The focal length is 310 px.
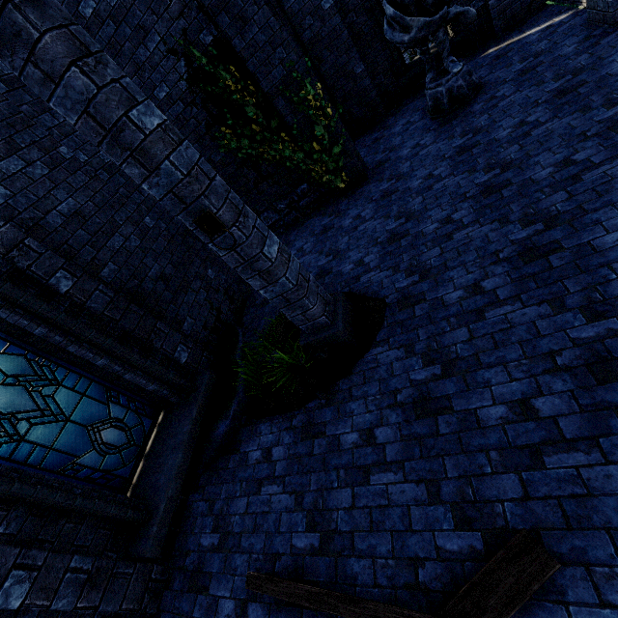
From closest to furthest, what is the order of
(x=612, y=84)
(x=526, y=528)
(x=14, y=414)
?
(x=526, y=528) < (x=14, y=414) < (x=612, y=84)

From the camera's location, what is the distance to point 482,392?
2.95 m

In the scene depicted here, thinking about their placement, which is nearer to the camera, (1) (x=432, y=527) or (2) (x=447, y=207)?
(1) (x=432, y=527)

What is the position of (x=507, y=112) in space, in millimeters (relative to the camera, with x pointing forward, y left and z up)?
(5398, -3467, 3433)

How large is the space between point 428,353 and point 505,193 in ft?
8.61

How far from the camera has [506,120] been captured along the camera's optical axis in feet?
17.3

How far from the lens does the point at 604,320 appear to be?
269 centimetres

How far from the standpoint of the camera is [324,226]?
279 inches

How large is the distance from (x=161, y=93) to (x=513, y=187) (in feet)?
22.6

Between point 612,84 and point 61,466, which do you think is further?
point 612,84

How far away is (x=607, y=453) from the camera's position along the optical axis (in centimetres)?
220

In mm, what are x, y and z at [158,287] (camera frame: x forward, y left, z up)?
(5395, 2621, 379)

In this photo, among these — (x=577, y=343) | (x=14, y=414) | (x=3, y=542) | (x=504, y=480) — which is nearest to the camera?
(x=504, y=480)

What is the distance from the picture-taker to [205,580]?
3551mm

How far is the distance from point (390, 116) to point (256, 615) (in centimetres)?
1051

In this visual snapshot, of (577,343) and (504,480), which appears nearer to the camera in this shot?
(504,480)

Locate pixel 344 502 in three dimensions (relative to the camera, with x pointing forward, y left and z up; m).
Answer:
(3.12, -0.36, -1.96)

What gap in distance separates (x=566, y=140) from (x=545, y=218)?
1489 millimetres

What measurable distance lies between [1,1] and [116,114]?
2.55ft

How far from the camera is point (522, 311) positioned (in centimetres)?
317

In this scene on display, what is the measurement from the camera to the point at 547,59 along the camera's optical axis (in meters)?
5.61

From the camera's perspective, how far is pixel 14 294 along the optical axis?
3.51 m

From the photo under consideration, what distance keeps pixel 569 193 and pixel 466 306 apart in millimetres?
1834
